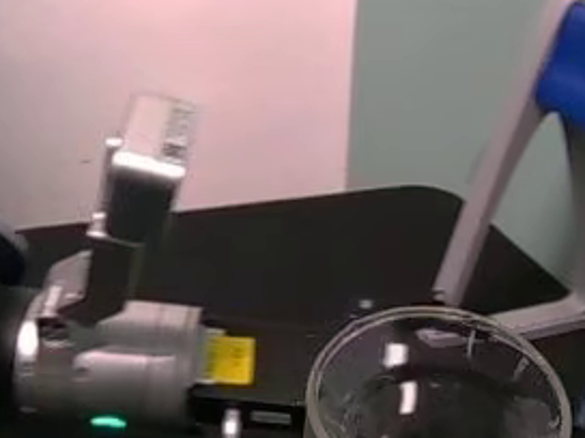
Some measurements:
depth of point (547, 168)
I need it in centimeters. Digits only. 73.9
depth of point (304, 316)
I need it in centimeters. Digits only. 67.6
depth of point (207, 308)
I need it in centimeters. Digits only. 68.1
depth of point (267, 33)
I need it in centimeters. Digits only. 108.3
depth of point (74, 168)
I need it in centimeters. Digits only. 110.8
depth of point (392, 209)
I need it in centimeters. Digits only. 83.5
